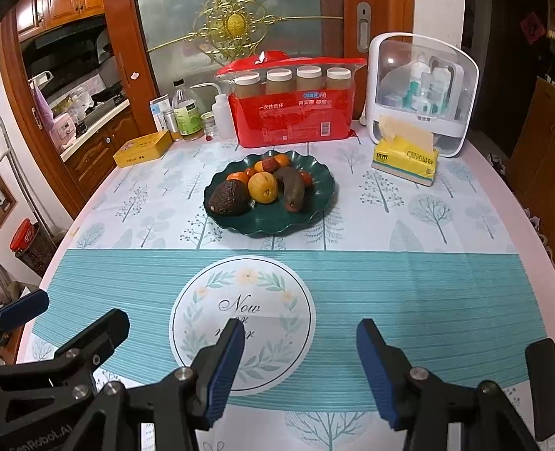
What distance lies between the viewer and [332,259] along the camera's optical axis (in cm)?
36.6

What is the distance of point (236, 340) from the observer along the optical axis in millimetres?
106

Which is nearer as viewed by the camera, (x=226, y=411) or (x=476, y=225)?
(x=226, y=411)

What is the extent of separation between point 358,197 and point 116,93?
2.191 meters

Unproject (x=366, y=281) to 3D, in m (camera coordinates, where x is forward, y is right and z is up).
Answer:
(0.333, 0.124, -0.076)

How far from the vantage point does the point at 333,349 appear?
27.3 centimetres

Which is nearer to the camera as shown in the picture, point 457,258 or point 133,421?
point 133,421

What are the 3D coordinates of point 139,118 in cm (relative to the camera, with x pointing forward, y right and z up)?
(78.3, -51.2, 40.8)

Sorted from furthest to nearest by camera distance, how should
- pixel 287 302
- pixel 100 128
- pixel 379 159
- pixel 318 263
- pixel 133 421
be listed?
pixel 100 128 > pixel 379 159 > pixel 318 263 > pixel 287 302 > pixel 133 421

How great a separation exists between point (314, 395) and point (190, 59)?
89.4 cm

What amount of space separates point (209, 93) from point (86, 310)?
638 millimetres

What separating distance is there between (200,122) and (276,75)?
1.041 ft

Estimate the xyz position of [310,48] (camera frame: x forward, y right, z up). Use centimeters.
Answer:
(62.2, 8.3, 53.7)

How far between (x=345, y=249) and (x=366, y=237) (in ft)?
0.142

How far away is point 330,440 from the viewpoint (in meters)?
0.196

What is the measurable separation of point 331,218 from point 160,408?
39.4 cm

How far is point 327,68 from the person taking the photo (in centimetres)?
48.9

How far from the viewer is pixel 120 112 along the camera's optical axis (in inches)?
59.25

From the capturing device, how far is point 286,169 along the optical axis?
1.484 feet

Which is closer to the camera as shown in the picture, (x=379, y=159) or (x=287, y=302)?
(x=287, y=302)

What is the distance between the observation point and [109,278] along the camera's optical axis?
395 millimetres

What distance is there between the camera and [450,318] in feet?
0.884

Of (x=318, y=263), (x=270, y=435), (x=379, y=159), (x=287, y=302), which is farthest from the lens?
(x=379, y=159)
